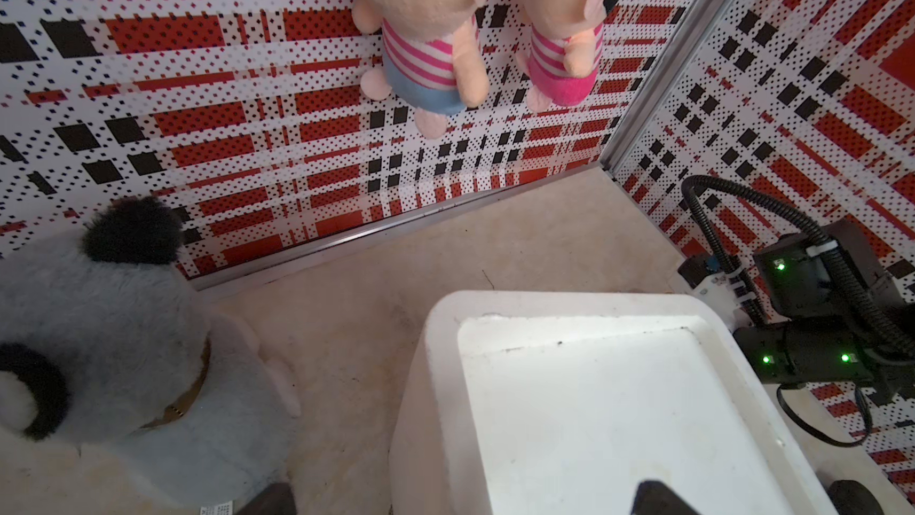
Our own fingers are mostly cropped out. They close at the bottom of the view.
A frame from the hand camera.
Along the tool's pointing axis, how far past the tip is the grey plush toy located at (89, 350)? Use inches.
Roughly 3.5 in
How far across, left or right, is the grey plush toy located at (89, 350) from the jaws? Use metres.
Left 0.191 m
